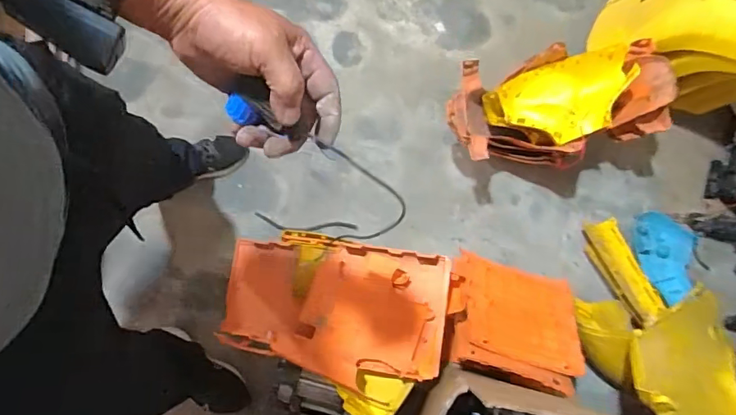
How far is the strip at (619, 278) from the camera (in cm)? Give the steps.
Edge pixels: (592, 222), (651, 323)
Actual span ≈ 28.5 cm
Span in pixels = √((651 − 592)² + (323 − 222)²) = 117 px
Focal length ≈ 490 px
Depth = focal length × actual span / span in pixels = 490 × 28.5 / 117 = 119.4 cm
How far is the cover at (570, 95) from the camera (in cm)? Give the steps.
Edge pixels: (487, 122), (640, 70)
Actual span ≈ 36.9 cm
Span in pixels = √((640 − 487)² + (122 − 70)²) = 162 px
Depth = focal length × actual span / span in pixels = 490 × 36.9 / 162 = 111.6 cm
